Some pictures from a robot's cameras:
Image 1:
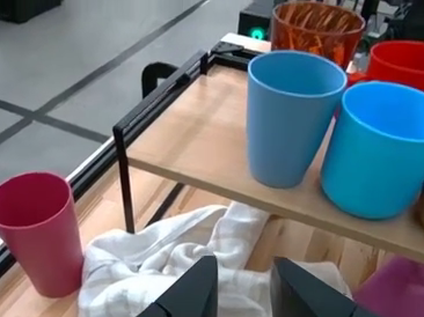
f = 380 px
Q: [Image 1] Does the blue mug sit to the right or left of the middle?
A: Right
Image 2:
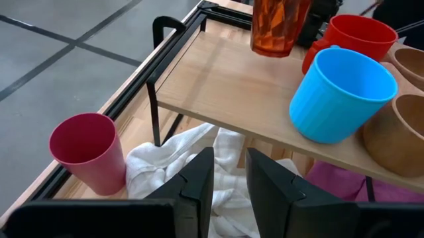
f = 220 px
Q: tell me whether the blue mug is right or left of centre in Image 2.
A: Right
